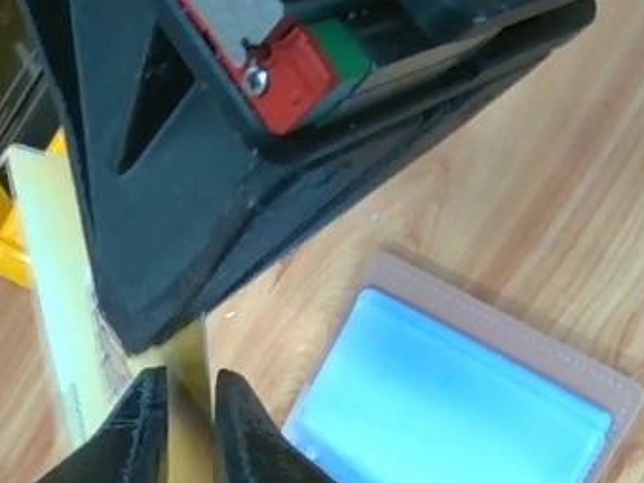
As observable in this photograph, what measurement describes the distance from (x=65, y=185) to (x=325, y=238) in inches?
7.33

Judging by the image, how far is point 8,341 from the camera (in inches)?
15.49

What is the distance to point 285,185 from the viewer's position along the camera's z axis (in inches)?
4.17

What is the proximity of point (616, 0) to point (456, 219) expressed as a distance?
0.298 ft

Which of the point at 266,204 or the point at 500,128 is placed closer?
the point at 266,204

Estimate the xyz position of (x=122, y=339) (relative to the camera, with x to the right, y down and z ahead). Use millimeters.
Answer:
(-34, 17, 137)

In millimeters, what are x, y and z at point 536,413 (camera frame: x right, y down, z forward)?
(69, 57, 279)

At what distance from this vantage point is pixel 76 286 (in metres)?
0.15

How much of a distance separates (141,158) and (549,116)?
0.22 m

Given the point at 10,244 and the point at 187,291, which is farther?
the point at 10,244

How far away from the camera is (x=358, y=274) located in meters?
0.32

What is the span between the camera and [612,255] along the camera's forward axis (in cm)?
28.8

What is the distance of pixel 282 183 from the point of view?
4.15 inches

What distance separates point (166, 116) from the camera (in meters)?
0.11

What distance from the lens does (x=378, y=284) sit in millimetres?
317

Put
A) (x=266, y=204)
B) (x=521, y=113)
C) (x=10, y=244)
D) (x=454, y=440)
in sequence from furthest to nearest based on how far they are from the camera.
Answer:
(x=10, y=244), (x=521, y=113), (x=454, y=440), (x=266, y=204)

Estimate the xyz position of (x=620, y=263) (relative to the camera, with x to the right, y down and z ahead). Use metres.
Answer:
(0.096, 0.008, 0.287)

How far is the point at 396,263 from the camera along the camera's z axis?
1.037 feet

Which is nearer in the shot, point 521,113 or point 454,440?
point 454,440

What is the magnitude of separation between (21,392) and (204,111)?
322 mm

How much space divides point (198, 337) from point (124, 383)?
0.067ft

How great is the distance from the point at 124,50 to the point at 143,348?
5.1cm

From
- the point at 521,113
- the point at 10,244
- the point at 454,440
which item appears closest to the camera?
the point at 454,440
